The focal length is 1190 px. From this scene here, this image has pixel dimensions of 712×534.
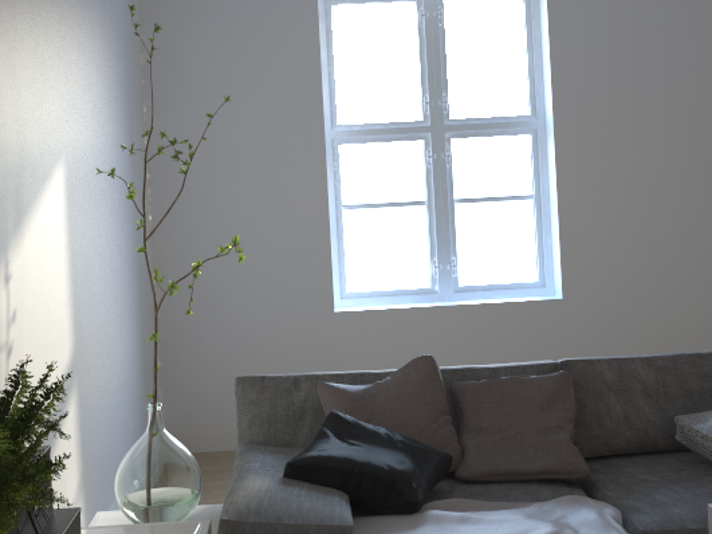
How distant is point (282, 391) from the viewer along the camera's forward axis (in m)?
3.97

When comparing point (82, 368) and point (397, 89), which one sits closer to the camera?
point (82, 368)

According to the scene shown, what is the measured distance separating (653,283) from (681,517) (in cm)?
317

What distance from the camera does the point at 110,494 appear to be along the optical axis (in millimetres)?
4634

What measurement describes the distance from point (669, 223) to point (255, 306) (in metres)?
2.22

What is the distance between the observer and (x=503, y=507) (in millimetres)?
3397

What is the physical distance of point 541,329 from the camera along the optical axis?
6.30 metres

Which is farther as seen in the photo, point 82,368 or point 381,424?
point 82,368

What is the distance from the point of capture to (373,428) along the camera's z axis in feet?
11.9

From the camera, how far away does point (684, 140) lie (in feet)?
20.5

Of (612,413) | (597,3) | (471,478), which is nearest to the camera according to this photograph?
(471,478)

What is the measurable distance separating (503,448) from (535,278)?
9.34 feet

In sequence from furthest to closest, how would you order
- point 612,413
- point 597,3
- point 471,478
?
point 597,3
point 612,413
point 471,478

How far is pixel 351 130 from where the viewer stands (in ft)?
20.9

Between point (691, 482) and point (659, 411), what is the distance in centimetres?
43

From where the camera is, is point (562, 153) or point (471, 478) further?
point (562, 153)

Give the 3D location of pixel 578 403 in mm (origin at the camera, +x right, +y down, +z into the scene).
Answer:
(739, 450, 3997)

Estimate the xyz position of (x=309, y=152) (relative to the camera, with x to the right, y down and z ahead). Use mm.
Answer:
(-245, -598, 6173)

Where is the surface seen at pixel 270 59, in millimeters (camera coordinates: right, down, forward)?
(-447, -1079, 6132)

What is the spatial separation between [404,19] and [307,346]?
1.84 metres

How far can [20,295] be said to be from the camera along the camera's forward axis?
332cm

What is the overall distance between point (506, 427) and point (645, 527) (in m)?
0.69

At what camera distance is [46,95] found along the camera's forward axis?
3762mm
